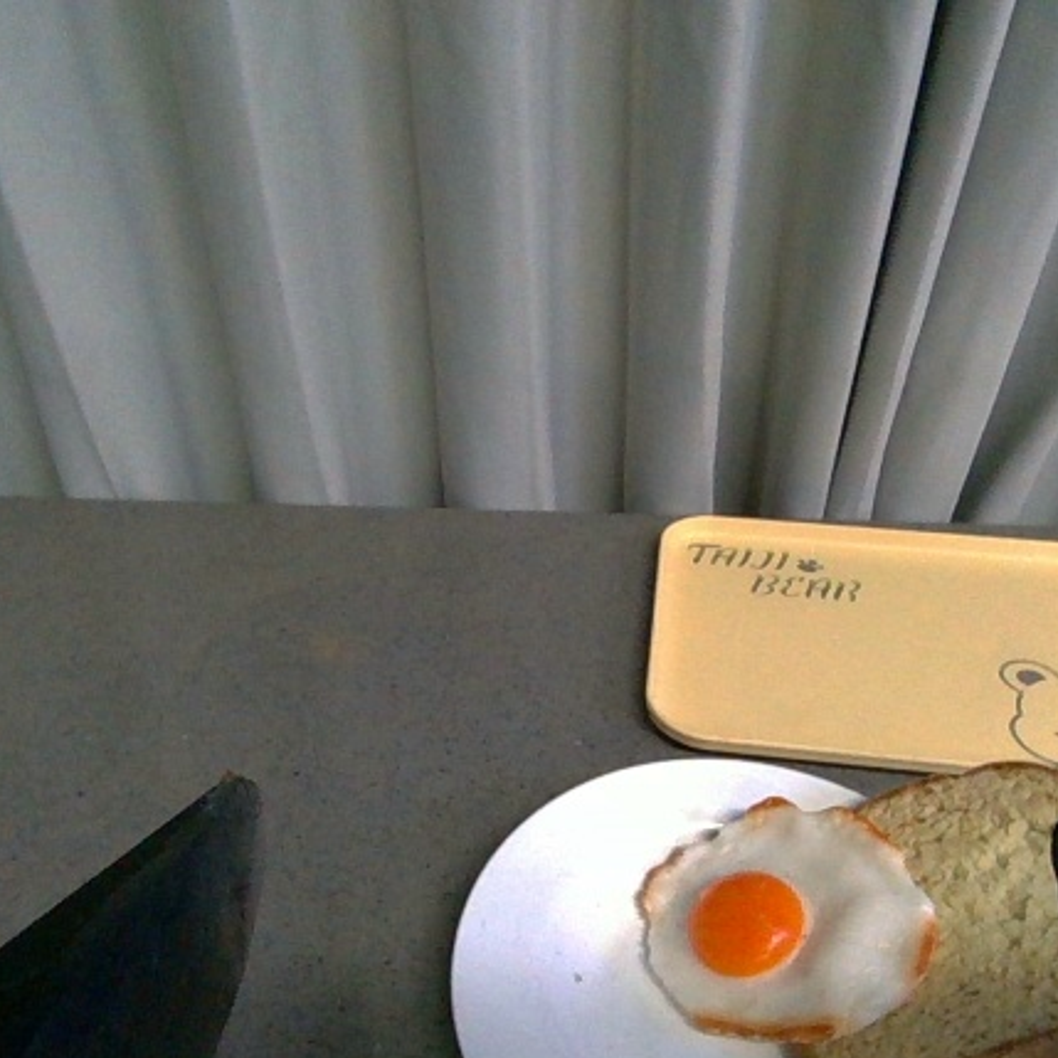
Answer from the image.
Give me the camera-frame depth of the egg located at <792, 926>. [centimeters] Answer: 33.3 centimeters from the camera.
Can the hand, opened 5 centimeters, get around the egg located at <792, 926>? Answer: Nope
